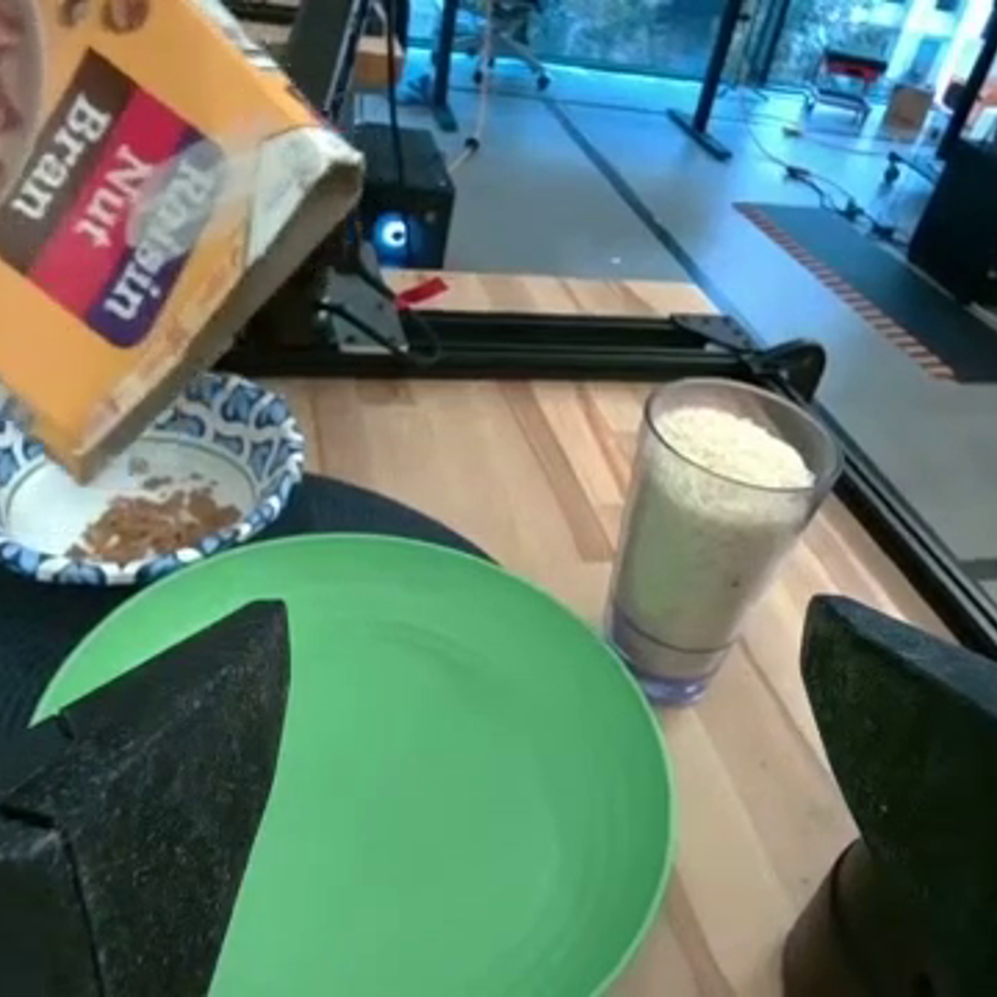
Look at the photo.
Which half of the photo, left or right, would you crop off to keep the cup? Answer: left
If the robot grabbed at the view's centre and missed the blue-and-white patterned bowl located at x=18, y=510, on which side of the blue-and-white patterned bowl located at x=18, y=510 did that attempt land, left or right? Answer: right
